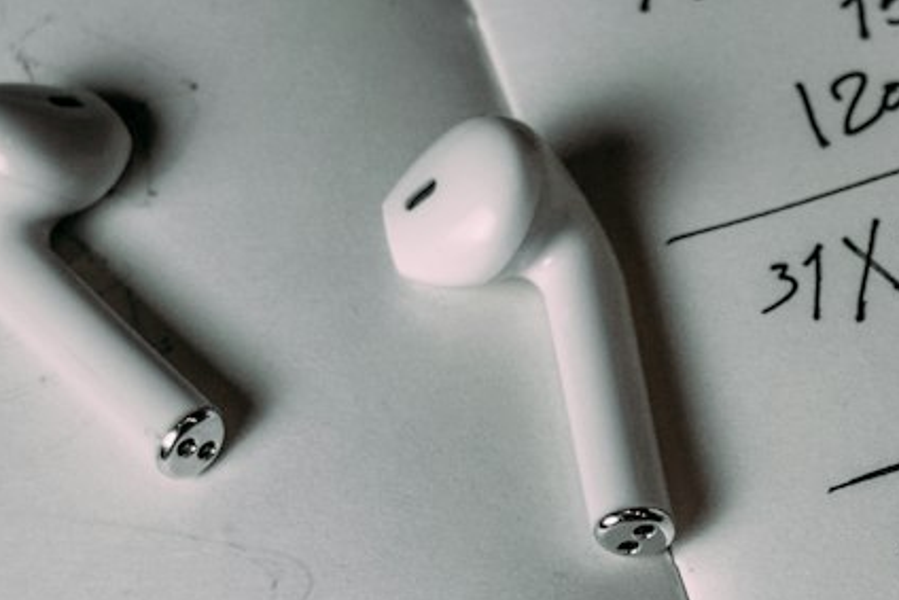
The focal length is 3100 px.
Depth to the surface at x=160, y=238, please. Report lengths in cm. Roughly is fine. Close to 27cm.
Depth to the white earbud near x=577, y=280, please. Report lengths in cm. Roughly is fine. Close to 26cm.
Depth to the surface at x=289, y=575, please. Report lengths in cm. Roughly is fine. Close to 26cm.
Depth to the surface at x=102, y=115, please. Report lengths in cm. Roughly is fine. Close to 27cm.
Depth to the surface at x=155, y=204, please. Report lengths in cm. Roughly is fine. Close to 27cm.
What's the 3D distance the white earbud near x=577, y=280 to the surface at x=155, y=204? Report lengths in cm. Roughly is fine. The distance is about 4cm.
